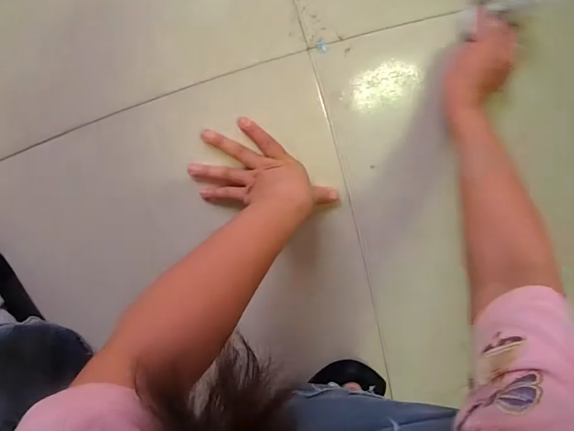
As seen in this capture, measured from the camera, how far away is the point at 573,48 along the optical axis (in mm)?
416

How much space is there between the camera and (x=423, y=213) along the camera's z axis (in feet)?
1.583

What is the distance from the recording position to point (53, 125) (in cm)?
42.1

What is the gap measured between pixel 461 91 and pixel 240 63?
0.242m

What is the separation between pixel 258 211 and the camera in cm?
35.1

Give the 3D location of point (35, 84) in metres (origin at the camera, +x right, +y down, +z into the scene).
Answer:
(-0.295, -0.146, 0.399)

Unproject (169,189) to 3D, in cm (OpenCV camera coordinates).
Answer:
(-13.3, -2.8, 45.4)

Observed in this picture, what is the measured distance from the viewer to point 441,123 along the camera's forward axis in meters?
0.446

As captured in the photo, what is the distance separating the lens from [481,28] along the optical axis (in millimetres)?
403

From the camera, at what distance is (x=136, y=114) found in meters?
0.424

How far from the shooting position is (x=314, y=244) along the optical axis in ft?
1.680

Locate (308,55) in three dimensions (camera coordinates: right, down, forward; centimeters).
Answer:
(2.5, -17.1, 41.7)

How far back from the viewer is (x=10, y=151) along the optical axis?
0.425 m
